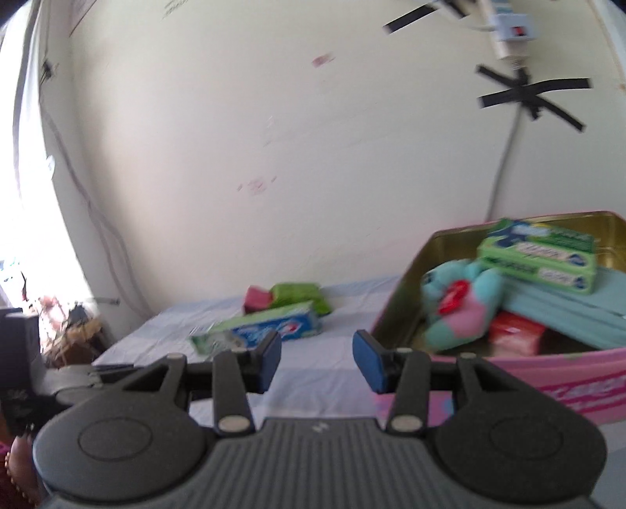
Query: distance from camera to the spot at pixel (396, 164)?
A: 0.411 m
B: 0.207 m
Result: A
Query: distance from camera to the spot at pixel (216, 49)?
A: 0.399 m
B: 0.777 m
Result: A
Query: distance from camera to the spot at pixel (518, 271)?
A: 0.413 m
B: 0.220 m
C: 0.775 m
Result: B
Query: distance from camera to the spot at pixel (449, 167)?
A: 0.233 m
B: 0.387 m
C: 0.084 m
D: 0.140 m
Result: B
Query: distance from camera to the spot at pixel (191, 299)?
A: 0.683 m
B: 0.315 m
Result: A
